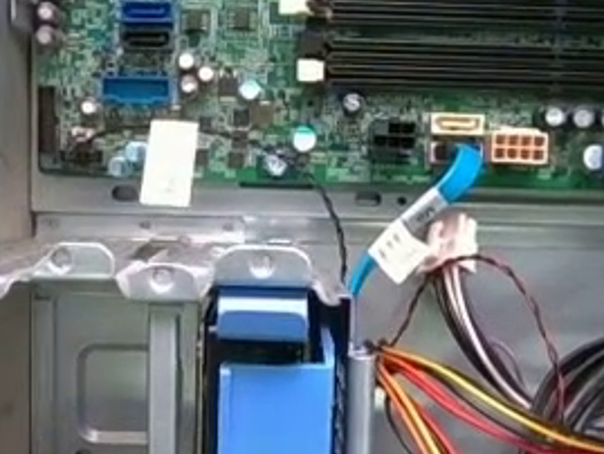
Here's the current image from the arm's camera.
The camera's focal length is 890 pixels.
> closer one? point (564, 16) / the disk near (277, 434)
the disk near (277, 434)
> Distance of point (412, 225) relative to the disk near (277, 434) in cm?
roughly 10.4 cm
> How far are point (310, 14) and point (322, 205) from each other in cm?
roughly 6.5 cm
> Say the depth of point (48, 441). In cm, please.
roughly 31.5 cm
> What depth would a depth sensor at the camera report for point (438, 43) in cm?
roughly 29.4 cm
> Which is closer to the camera if you compare point (412, 225) and point (351, 318)?
point (351, 318)
